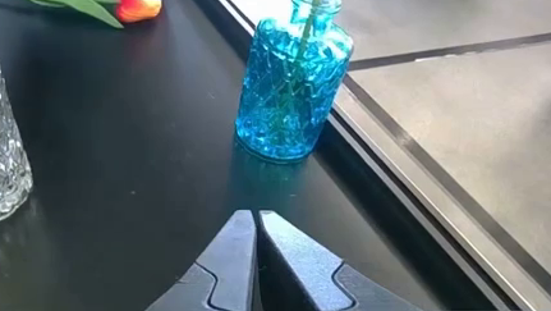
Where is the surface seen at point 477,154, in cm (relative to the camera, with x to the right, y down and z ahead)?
(79.7, -0.4, 176.3)

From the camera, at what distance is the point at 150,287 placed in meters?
0.214

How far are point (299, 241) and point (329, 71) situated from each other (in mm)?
186

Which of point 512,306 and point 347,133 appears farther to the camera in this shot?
point 347,133

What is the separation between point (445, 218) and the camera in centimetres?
27.8

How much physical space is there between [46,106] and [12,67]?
5.9cm

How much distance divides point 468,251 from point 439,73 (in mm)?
2057

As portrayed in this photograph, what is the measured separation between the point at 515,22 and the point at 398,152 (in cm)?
169.6

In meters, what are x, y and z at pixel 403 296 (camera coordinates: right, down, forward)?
(0.073, 0.081, 0.249)

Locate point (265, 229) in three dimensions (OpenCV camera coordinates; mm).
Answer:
(-2, 16, 92)

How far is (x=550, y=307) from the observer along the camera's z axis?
1.326 meters

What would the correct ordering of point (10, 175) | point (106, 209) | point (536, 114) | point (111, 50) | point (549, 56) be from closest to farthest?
point (10, 175) → point (106, 209) → point (111, 50) → point (536, 114) → point (549, 56)

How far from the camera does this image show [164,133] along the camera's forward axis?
296 mm

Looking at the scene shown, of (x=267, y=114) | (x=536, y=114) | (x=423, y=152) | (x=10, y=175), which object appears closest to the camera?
(x=10, y=175)

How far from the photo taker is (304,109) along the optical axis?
0.894ft

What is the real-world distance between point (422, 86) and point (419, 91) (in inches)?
1.86

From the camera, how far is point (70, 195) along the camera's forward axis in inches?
9.51

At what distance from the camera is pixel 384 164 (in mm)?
297

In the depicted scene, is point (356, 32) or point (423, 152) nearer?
point (423, 152)

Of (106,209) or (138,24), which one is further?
(138,24)

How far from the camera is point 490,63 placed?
91.57 inches

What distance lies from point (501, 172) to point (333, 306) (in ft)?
6.118

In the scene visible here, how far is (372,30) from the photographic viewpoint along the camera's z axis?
7.648ft
